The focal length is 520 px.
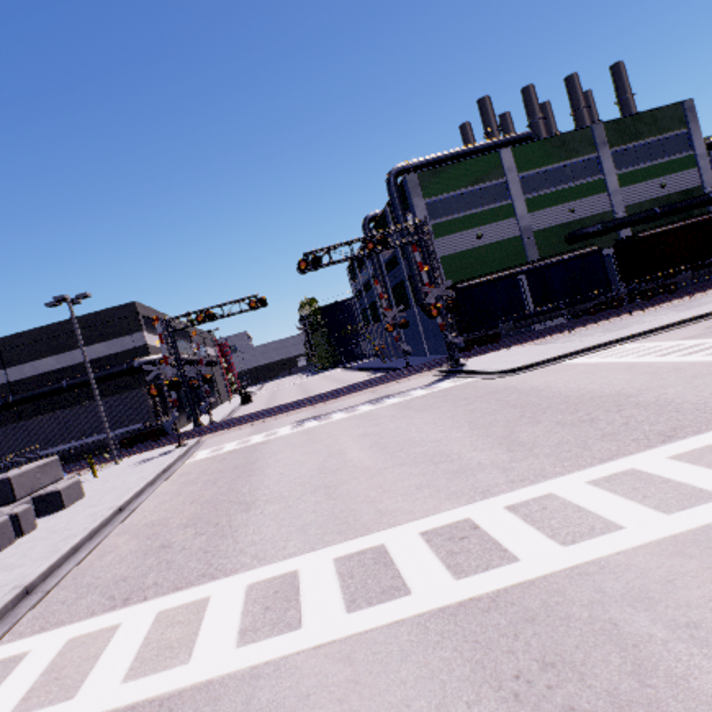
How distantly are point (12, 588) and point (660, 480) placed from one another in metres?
11.9

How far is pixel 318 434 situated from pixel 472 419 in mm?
7519

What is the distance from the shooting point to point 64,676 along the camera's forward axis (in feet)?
20.9

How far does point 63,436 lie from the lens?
1370 inches

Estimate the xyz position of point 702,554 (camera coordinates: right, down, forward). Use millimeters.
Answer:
(3641, 2112, 5760)

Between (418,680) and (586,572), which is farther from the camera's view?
(586,572)

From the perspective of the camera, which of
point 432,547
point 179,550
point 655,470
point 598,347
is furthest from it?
point 598,347

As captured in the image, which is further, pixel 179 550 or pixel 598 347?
pixel 598 347

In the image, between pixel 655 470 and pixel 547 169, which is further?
pixel 547 169

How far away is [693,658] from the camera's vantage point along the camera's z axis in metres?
4.28

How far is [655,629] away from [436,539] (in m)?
3.45

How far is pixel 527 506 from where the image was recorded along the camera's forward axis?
8.25 m

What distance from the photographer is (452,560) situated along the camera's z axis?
7.02 meters

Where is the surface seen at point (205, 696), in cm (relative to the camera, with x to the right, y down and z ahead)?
(-159, 359, 525)

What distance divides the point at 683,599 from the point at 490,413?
1139 cm

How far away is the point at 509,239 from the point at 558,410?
3260 cm

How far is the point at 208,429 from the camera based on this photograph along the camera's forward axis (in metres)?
34.1

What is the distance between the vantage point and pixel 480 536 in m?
7.59

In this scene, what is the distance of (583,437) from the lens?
11188 mm

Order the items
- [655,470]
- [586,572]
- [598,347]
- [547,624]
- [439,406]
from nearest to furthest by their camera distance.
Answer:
[547,624] → [586,572] → [655,470] → [439,406] → [598,347]

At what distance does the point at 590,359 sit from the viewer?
72.6 ft

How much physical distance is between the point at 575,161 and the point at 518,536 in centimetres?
4488

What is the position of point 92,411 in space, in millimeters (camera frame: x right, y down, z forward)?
(-18449, 3947, 35074)
